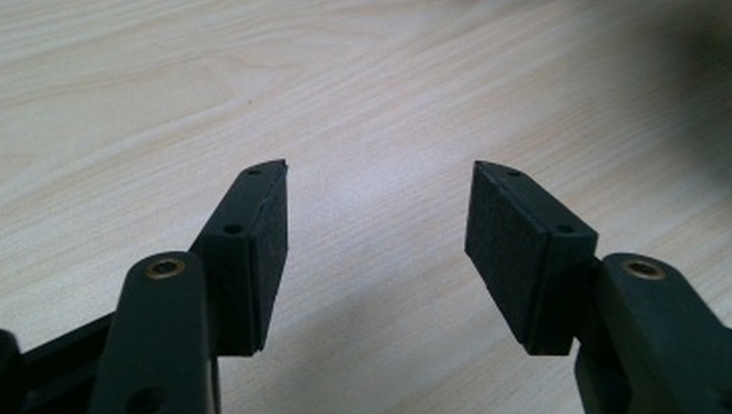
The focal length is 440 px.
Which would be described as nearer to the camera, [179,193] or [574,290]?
[574,290]

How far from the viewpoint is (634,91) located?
186mm

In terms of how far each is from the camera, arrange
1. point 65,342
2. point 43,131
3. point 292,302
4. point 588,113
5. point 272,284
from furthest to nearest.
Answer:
point 588,113, point 43,131, point 292,302, point 272,284, point 65,342

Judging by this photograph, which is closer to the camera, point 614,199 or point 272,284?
point 272,284

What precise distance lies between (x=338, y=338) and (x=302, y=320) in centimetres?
1.2

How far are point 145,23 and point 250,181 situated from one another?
0.459ft

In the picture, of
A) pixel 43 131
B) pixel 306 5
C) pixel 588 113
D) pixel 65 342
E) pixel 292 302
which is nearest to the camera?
pixel 65 342

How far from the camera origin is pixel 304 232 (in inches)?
5.75

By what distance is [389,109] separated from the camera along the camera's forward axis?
173 mm

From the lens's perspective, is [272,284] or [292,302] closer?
[272,284]

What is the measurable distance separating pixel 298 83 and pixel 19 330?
12.6 centimetres

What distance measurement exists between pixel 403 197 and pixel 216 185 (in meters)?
0.07

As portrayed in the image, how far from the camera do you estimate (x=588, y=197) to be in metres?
0.16

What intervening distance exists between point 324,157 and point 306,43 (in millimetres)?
61

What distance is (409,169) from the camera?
0.527ft

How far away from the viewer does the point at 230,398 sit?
0.12m

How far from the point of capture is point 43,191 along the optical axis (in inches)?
5.77

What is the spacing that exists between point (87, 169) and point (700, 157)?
230 mm

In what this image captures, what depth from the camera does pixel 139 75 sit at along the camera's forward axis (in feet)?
0.57

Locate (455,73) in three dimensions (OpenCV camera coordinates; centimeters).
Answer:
(3.8, -5.7, 18.5)

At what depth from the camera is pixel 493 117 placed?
0.17 meters

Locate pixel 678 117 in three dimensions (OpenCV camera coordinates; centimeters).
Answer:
(12.8, -3.7, 18.1)

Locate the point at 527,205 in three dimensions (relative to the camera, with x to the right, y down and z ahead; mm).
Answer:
(32, 0, 86)
